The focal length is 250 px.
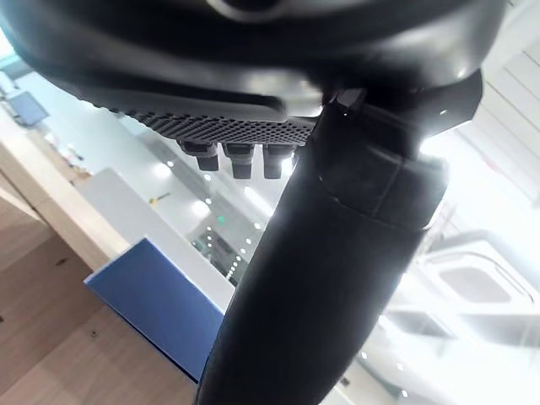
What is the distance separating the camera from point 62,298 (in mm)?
316

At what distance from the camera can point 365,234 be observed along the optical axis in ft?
0.163

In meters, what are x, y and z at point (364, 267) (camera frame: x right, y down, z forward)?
(0.017, 0.010, 0.051)

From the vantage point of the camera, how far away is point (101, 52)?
0.132 ft

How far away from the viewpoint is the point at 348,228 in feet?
0.164

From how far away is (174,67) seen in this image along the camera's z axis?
0.044 m

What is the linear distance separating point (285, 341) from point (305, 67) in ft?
0.178

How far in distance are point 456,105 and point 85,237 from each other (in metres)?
0.301

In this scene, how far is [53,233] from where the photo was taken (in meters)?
0.237

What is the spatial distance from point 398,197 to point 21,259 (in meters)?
0.321

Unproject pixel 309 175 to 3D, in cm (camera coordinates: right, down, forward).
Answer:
(0.6, -0.8, 5.2)

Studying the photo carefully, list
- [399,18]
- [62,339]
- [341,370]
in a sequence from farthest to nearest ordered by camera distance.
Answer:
[62,339]
[341,370]
[399,18]

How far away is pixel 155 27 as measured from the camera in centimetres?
3.7

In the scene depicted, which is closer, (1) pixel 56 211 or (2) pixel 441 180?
(2) pixel 441 180

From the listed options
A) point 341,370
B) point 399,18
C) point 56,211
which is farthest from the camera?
point 56,211

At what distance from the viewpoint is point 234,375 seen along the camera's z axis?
0.059 metres

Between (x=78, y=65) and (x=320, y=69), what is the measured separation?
0.135 ft

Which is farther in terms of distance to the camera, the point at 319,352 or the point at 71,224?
the point at 71,224

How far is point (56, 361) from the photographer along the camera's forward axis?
16.51 inches

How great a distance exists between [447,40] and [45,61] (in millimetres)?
66

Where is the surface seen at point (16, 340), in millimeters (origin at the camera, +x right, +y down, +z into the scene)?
(-334, 158, 311)

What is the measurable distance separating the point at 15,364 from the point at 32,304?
157 millimetres

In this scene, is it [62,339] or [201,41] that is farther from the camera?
[62,339]
